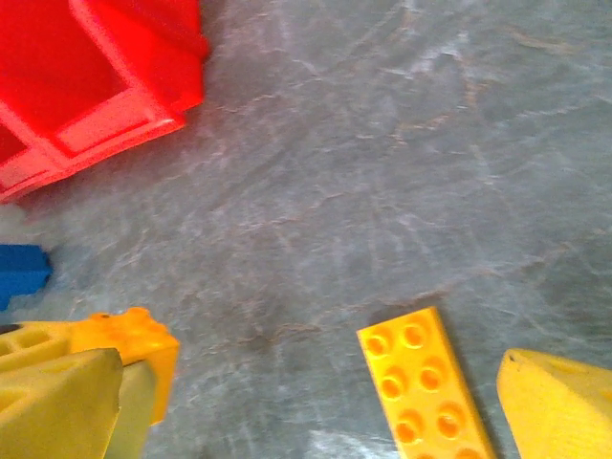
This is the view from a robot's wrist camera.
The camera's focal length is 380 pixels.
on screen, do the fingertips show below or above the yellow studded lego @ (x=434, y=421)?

Above

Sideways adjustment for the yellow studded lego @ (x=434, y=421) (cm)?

Right by 4.4 cm

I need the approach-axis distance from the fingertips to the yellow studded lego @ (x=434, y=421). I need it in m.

About 0.020 m

